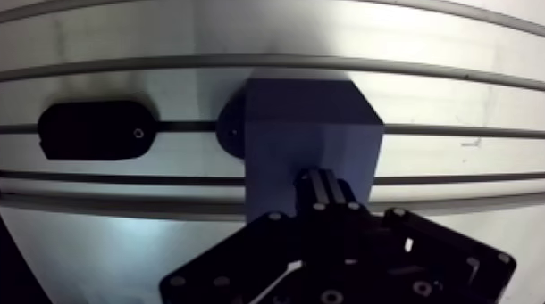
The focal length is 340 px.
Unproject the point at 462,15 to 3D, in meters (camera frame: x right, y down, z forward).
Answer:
(0.142, -0.101, 0.213)

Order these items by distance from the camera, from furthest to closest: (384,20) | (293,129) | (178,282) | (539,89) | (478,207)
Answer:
(478,207)
(539,89)
(384,20)
(293,129)
(178,282)

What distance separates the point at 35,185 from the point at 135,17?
0.643 feet

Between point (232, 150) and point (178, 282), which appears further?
point (232, 150)

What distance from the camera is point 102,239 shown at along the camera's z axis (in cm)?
29.0

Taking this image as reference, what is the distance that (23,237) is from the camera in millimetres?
289

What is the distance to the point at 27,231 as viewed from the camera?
28.5 cm

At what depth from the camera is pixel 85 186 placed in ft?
0.897

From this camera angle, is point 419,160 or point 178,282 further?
point 419,160

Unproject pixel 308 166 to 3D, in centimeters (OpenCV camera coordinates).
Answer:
(2.0, 0.8, 18.6)

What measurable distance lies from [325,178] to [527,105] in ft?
0.758

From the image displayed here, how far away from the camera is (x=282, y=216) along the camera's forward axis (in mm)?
131

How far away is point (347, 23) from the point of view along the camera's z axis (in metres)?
0.214

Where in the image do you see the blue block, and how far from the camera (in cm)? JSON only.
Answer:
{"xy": [303, 131], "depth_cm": 17.6}

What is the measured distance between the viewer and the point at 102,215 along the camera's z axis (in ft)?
0.902

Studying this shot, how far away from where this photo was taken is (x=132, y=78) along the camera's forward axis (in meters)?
0.227

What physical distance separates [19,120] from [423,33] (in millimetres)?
332

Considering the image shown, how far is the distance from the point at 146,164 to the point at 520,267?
475 mm
